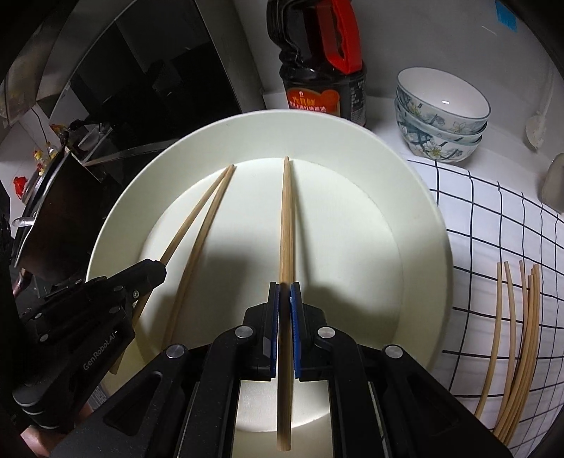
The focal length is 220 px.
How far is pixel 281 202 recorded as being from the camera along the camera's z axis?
0.198 meters

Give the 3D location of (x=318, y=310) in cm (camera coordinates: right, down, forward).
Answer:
(1.6, 3.3, 9.6)

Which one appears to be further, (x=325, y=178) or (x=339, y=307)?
(x=325, y=178)

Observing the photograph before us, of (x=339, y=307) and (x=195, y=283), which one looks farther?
(x=195, y=283)

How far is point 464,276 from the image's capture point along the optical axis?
0.491 ft

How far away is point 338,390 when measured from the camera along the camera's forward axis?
0.049 m

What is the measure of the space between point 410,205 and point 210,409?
0.151 meters

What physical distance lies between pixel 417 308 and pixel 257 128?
8.23 inches

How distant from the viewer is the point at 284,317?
112 millimetres

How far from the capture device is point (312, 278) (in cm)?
16.1

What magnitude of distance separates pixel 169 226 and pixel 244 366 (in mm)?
201

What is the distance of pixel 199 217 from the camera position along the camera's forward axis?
21.2cm

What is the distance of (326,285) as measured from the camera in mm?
157

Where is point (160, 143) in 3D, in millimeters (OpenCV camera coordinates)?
(-256, -203, 370)

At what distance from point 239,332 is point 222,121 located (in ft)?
0.663

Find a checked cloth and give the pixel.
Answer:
(494, 218)

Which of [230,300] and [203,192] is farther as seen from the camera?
[203,192]

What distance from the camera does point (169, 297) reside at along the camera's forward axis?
178 millimetres
